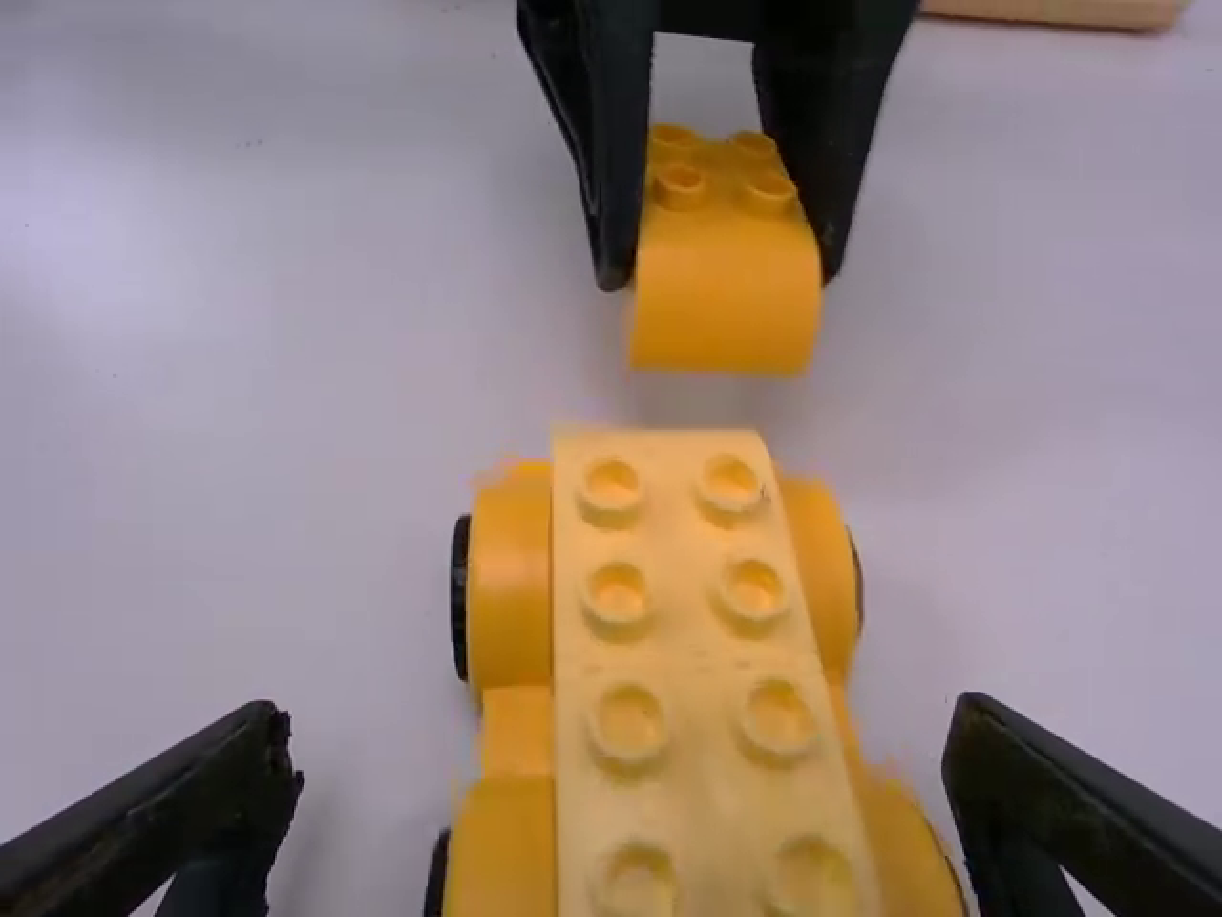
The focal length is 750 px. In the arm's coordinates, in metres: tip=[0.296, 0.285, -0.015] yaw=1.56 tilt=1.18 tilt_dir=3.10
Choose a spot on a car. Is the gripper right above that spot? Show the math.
Car: pixel (659, 572)
Spot straight below the gripper: (618, 742)
Gap right in the picture ~ 0.005 m
Gap up in the picture ~ 0.017 m
Picture right, in the arm's axes = (cos(yaw), sin(yaw)) = (cos(1.56), sin(1.56)) = (0.011, 1.000)
Picture up, in the arm's axes = (-sin(yaw), cos(yaw)) = (-1.000, 0.011)
Move = gap right * picture right + gap up * picture up = 0.005 * (0.011, 1.000) + 0.017 * (-1.000, 0.011) = (-0.017, 0.005) m
Goal = tip + move = (0.296, 0.285) + (-0.017, 0.005) = (0.279, 0.290) m
Distance to move = sqrt((-0.017)**2 + 0.005**2) = 0.018 m
Lined up (within 0.02 m)? 0.018 < 0.02, so yes
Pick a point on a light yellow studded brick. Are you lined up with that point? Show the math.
Light yellow studded brick: pixel (674, 648)
Spot straight below the gripper: (618, 742)
Gap right in the picture ~ 0.006 m
Gap up in the picture ~ 0.006 m
Picture right, in the arm's axes = (cos(yaw), sin(yaw)) = (cos(1.56), sin(1.56)) = (0.011, 1.000)
Picture up, in the arm's axes = (-sin(yaw), cos(yaw)) = (-1.000, 0.011)
Move = gap right * picture right + gap up * picture up = 0.006 * (0.011, 1.000) + 0.006 * (-1.000, 0.011) = (-0.006, 0.006) m
Goal = tip + move = (0.296, 0.285) + (-0.006, 0.006) = (0.290, 0.291) m
Distance to move = sqrt((-0.006)**2 + 0.006**2) = 0.008 m
Lined up (within 0.02 m)? 0.008 < 0.02, so yes
